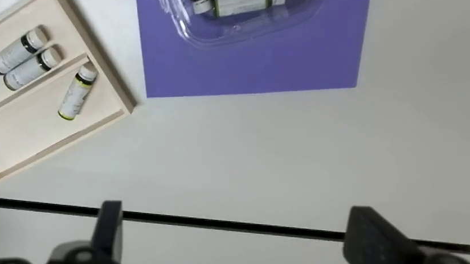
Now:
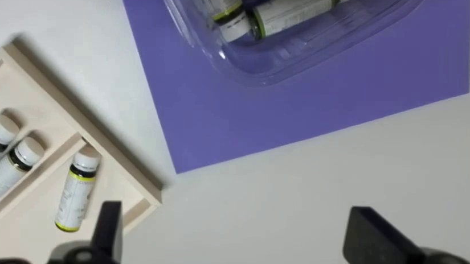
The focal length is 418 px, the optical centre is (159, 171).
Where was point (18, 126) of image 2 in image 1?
[47, 39]
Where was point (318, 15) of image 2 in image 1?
[257, 10]
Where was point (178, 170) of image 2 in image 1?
[148, 95]
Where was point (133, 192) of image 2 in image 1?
[114, 103]
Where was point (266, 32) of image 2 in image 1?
[220, 13]
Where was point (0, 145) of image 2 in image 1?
[33, 49]
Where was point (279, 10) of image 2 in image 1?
[231, 1]
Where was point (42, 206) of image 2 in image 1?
[51, 98]
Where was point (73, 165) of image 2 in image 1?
[78, 73]
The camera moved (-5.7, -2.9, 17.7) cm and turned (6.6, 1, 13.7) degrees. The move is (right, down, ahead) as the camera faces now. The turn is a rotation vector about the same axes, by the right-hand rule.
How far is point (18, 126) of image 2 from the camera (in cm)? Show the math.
Same point in image 1: (47, 39)
Lens distortion: small
With the camera's turn undone = (47, 39) rotated by (-6.6, -1, -13.7) degrees = (20, 119)
Parallax in y = 119 - 126 = -7 px, too small to triangulate
Depth by eye ≈ 35.9 cm
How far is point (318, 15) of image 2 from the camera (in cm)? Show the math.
Same point in image 1: (257, 10)
Lens distortion: small
With the camera's turn undone = (257, 10) rotated by (-6.6, -1, -13.7) degrees = (212, 46)
Parallax in x = 212 - 318 = -106 px
Pixels from centre = 212 - 159 = 53 px
Depth = (focal length × move right - pixels from centre × move ahead) / parallax = (418 × (-5.7) - 53 × 17.7) / (-106) = (-2382.6 - 938.1) / (-106) = -3320.7 / (-106) = 31.3 cm
